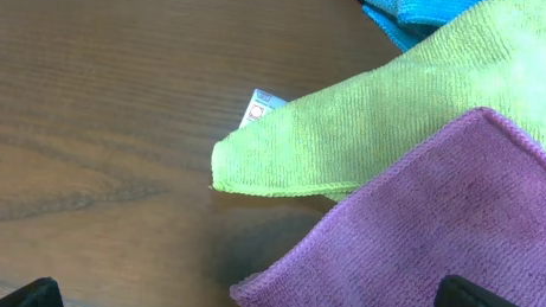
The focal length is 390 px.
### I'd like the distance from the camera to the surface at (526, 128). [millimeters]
Approximately 174 mm.

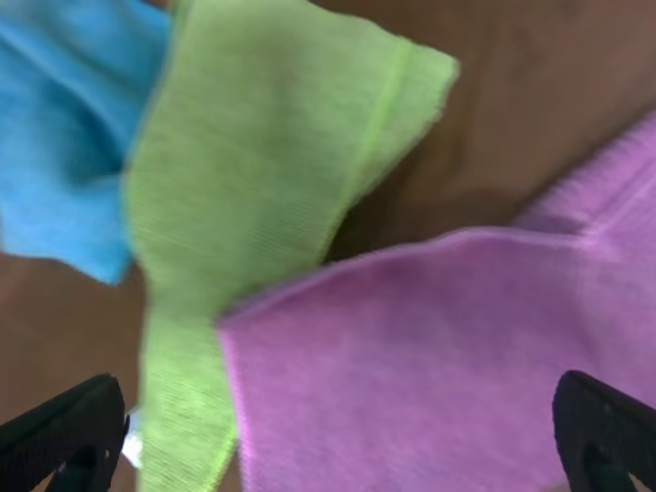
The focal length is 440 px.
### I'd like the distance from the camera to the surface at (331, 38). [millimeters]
Approximately 219 mm.

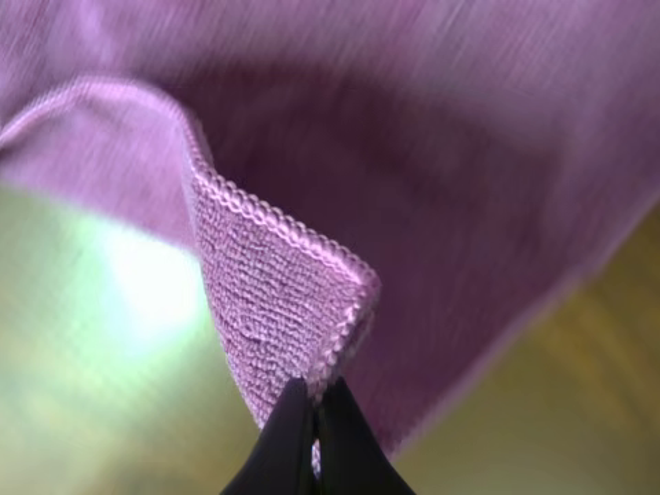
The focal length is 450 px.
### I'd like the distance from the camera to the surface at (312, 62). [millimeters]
Approximately 169 mm.

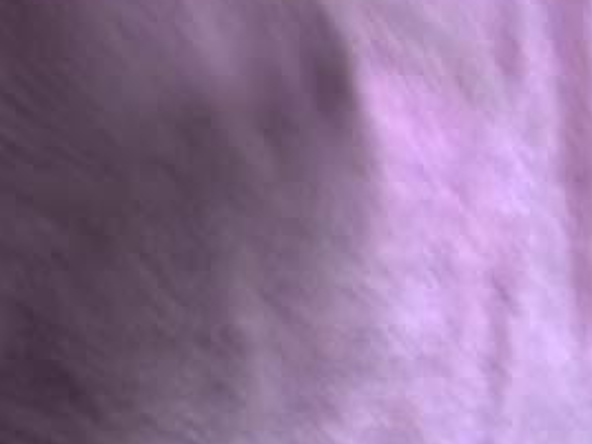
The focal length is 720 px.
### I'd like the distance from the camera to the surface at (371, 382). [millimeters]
Approximately 166 mm.

